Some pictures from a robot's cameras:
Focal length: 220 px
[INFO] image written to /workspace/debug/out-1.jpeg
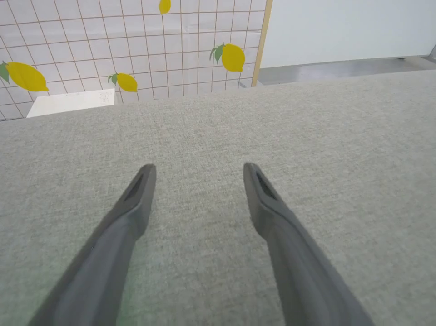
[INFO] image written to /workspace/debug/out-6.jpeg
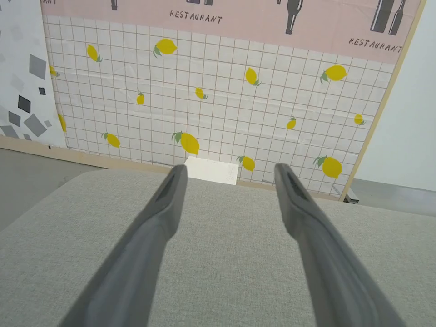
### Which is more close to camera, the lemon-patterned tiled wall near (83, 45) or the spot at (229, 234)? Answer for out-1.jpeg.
the spot at (229, 234)

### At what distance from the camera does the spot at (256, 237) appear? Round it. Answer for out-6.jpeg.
31 cm

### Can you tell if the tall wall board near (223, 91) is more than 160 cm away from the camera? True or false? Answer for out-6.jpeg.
false

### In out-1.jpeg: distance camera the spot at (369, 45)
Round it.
110 cm

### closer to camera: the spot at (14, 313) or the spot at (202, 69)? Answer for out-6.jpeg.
the spot at (14, 313)

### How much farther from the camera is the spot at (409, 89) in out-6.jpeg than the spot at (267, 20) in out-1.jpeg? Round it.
23 cm

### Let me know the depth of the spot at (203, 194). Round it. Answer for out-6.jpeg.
40 cm

